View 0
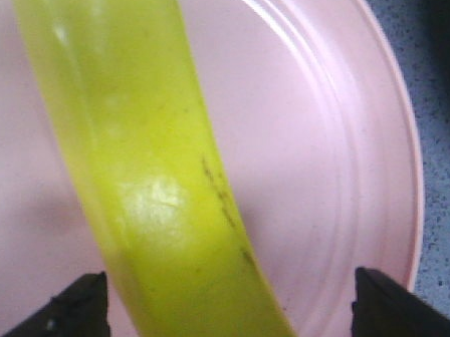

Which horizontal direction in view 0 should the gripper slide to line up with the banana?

left

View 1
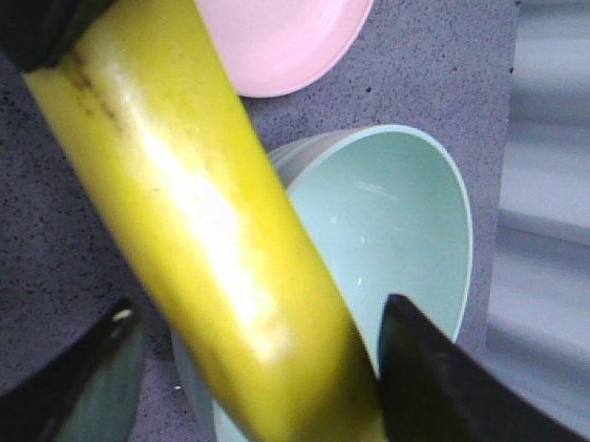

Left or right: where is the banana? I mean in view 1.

left

